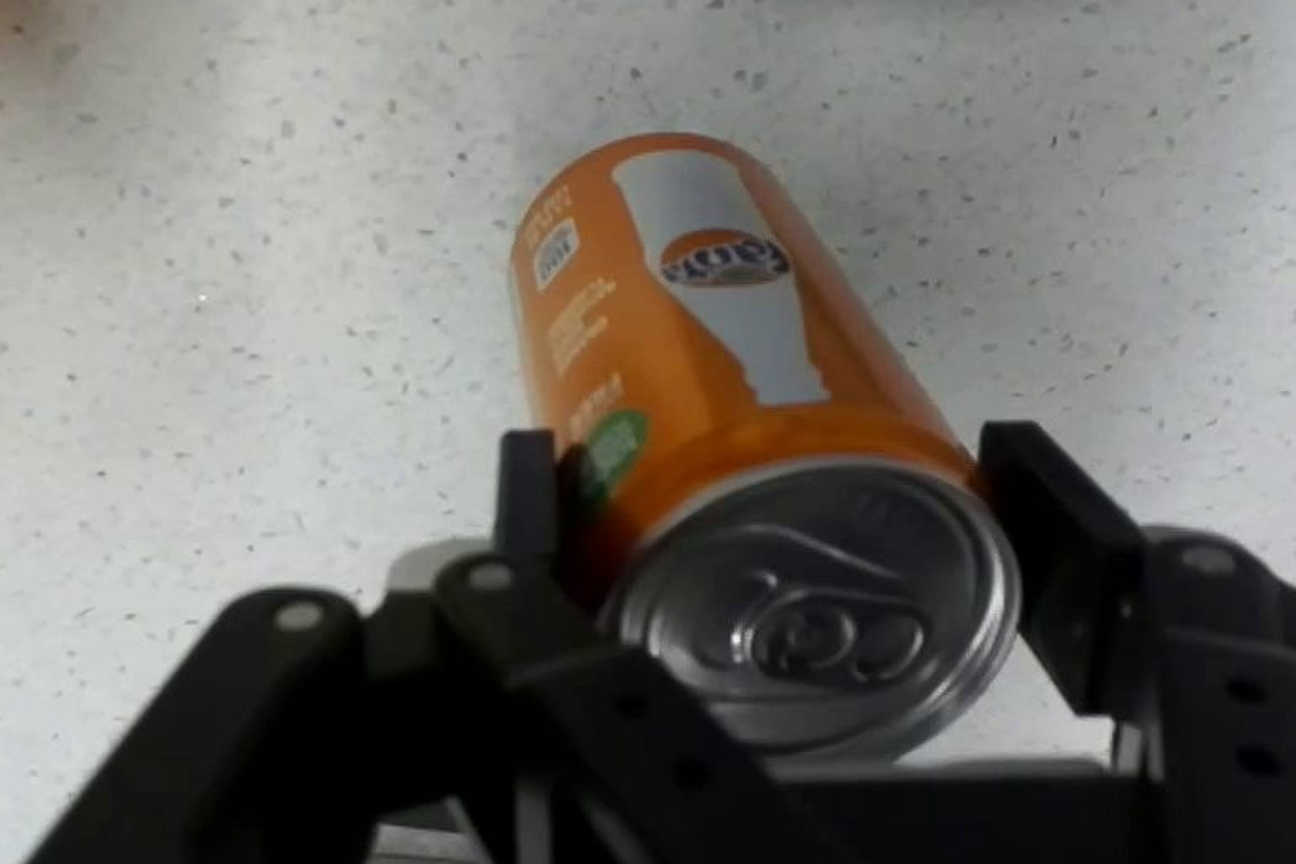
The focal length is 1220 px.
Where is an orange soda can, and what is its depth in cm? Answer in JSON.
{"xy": [785, 547], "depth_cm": 14.6}
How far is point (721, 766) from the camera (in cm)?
8.5
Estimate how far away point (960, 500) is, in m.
0.14
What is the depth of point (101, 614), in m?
0.30
